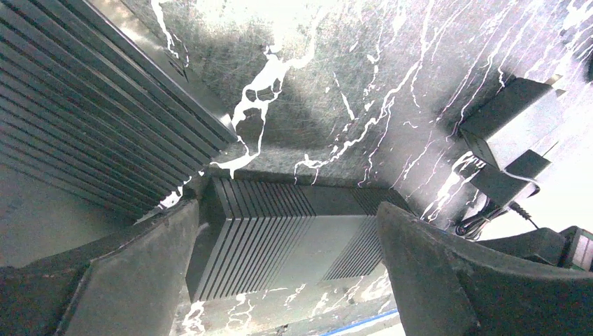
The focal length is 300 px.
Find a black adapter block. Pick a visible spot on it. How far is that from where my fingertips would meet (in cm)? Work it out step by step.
Where the fingertips would meet: pixel (286, 207), depth ≈ 14.9 cm
Black adapter block: pixel (517, 118), depth ≈ 18.2 cm
Forward = object depth - fingertip depth = 18.2 - 14.9 = 3.3 cm
Right of the fingertips ≈ 14.1 cm
Down from the fingertips ≈ -5.0 cm
Total distance = sqrt(forward^2 + right^2 + down^2) = sqrt(3.3^2 + 14.1^2 + (-5.0)^2) = 15.3 cm
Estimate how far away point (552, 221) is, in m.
0.482
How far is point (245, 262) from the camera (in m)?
0.156
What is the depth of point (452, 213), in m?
0.298
